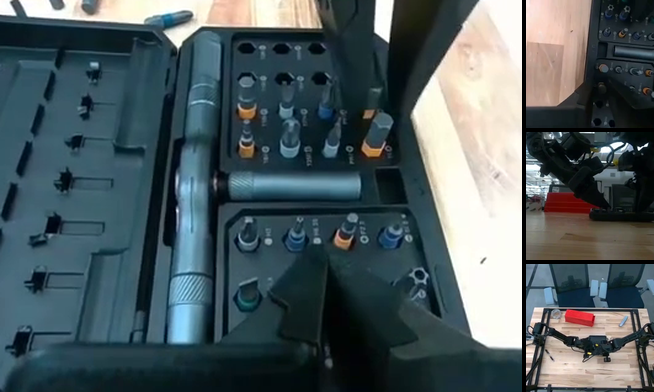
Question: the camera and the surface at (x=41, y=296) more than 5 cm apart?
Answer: Yep

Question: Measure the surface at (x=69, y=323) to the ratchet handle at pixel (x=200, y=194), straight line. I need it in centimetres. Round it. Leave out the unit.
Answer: 5

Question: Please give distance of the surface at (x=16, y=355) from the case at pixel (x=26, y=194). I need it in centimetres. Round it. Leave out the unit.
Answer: 6

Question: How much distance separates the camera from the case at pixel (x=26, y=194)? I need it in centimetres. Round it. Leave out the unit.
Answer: 15

